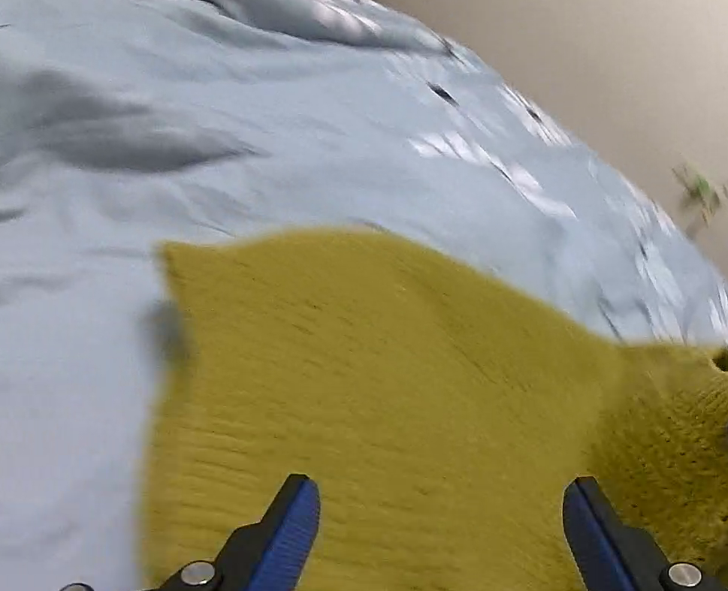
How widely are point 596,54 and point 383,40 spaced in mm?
1291

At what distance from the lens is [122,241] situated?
0.307 m

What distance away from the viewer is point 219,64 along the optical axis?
1.609 feet

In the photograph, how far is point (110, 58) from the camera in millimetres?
329

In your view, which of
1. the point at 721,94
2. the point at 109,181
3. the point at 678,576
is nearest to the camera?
the point at 678,576

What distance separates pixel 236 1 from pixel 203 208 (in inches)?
16.97

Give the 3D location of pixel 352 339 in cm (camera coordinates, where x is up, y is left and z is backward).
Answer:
(-2.2, 0.6, -23.0)

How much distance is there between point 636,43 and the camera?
1396 mm

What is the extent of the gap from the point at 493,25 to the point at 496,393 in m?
1.982

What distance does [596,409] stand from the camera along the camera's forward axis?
270 millimetres

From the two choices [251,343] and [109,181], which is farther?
[109,181]

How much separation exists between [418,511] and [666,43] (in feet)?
6.342

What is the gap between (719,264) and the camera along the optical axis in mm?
1518

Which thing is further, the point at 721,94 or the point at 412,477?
the point at 721,94

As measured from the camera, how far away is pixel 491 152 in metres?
0.634

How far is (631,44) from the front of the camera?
4.629 ft

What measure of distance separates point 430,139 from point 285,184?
11.26 inches

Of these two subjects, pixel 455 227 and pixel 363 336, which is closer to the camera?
pixel 363 336

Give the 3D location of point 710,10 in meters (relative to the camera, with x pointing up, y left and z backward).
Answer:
(1.164, -1.225, -1.140)

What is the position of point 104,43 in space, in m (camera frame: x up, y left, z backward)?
(0.235, 0.245, -0.331)

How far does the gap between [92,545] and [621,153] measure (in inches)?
78.70

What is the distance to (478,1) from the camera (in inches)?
67.05

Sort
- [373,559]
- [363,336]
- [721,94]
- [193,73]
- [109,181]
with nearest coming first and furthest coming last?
[373,559] < [363,336] < [109,181] < [193,73] < [721,94]
